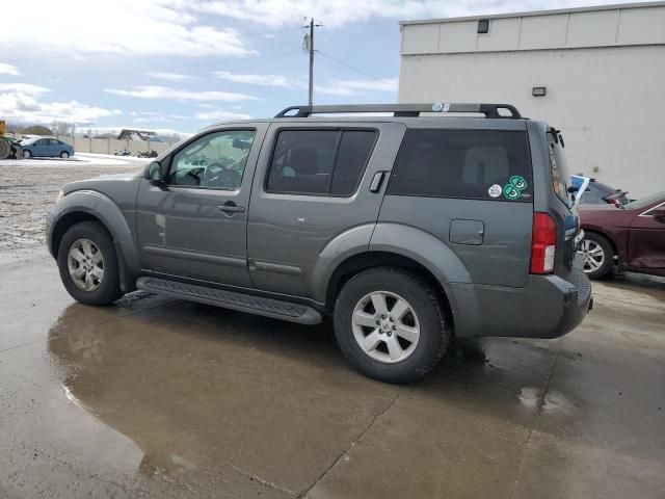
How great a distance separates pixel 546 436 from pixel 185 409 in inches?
87.3

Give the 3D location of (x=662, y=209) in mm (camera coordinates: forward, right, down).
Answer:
(7172, 4512, -547)

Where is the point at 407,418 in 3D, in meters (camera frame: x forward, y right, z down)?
(3.30, 0.47, 1.06)

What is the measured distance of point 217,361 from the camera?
4.04 m

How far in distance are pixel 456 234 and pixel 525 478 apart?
4.88 ft

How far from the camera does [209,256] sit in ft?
14.5

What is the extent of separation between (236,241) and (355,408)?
1669 mm

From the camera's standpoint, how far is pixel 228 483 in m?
2.59

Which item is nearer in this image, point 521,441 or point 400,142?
point 521,441

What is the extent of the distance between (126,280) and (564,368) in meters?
3.93

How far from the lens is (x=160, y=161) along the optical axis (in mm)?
4742

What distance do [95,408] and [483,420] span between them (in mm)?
2430

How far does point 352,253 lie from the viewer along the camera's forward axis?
374 centimetres

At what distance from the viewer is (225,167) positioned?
445cm

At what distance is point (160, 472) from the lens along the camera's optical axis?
2654mm

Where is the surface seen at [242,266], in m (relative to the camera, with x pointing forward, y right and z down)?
(4.26, -0.73, 0.14)

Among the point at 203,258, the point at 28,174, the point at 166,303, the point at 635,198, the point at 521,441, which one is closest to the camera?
the point at 521,441

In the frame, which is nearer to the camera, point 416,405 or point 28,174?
point 416,405

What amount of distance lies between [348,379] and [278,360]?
2.04 ft

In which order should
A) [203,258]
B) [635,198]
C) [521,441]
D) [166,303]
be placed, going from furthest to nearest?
[635,198] → [166,303] → [203,258] → [521,441]

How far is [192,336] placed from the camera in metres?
4.54

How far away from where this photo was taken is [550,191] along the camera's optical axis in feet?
10.9

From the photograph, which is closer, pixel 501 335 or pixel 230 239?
pixel 501 335
